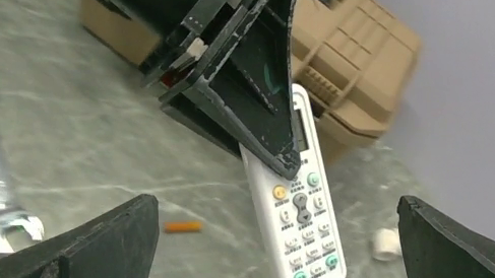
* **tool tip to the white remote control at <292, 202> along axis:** 62 millimeters.
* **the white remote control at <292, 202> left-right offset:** Right by 5 millimeters.
